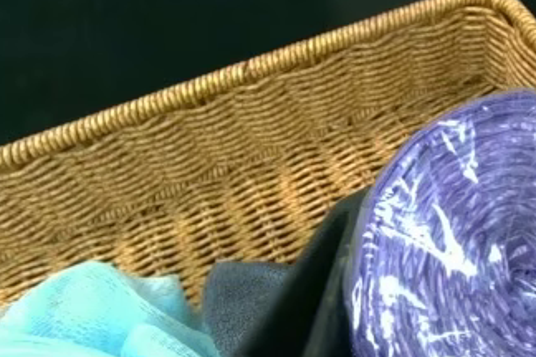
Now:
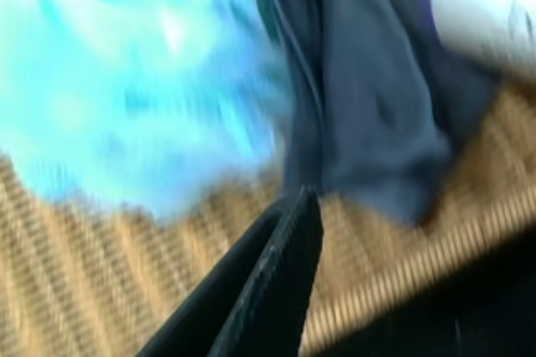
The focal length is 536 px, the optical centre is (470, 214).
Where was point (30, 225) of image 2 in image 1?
out of view
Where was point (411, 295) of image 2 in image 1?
out of view
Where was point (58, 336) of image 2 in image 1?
out of view
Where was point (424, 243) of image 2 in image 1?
out of view
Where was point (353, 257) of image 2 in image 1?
out of view
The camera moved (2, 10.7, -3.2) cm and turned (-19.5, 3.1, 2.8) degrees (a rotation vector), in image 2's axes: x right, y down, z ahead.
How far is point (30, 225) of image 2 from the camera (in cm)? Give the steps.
Match in image 1: out of view, so can't triangulate
Depth by eye ≈ 26.4 cm
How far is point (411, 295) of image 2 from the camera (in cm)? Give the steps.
Match in image 1: out of view, so can't triangulate
Depth by eye ≈ 27.0 cm
